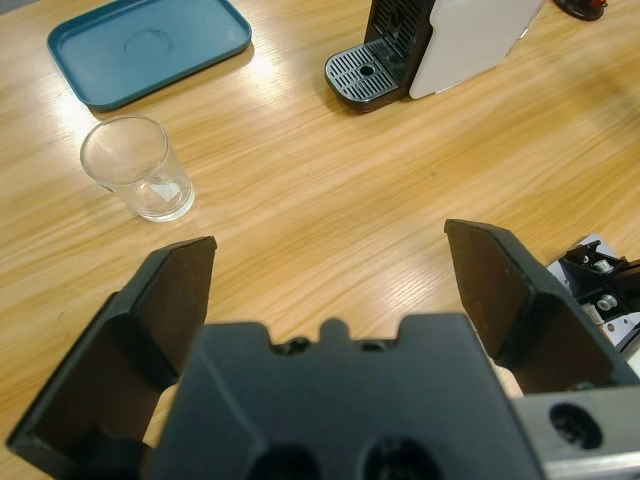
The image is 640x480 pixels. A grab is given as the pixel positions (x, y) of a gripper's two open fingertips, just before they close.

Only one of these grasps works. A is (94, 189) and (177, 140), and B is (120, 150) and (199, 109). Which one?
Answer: A

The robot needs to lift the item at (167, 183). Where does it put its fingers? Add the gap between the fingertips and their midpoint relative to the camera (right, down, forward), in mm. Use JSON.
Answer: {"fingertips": [[97, 194], [180, 141]], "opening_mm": 90, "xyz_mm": [-178, -88, 283]}

